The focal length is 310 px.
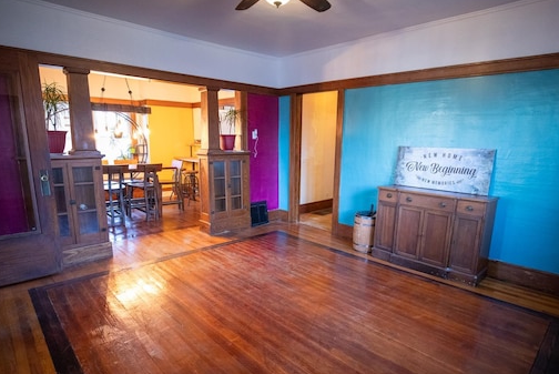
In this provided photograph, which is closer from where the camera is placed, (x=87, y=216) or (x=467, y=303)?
(x=467, y=303)

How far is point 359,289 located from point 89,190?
338cm

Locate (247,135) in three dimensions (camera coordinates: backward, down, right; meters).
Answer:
(-5.55, -0.88, -0.55)

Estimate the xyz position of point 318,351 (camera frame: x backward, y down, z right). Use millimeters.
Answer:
(-2195, 1188, 284)

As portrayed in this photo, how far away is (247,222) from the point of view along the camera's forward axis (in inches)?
216

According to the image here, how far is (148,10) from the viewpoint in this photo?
11.6 feet

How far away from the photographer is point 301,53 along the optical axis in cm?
538

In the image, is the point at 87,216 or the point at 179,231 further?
the point at 179,231

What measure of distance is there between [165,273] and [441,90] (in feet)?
12.8

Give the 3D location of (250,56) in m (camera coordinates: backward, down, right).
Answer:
(-5.35, -2.16, -0.49)

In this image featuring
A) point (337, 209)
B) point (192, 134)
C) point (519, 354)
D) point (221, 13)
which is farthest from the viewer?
point (192, 134)

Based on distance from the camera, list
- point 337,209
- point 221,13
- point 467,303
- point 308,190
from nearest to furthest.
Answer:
point 467,303 < point 221,13 < point 337,209 < point 308,190

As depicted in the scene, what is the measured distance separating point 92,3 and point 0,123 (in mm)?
1545

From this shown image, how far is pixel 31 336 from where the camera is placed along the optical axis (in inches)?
90.8

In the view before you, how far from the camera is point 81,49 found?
3649mm

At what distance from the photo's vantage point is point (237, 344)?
2.25m

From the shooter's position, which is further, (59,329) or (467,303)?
(467,303)

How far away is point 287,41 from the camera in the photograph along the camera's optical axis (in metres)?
4.67

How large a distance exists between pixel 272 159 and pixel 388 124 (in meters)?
2.28

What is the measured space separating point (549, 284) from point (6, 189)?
18.6 ft

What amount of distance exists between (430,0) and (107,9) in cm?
340

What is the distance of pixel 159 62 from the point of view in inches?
169

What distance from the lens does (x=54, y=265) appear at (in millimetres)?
3436
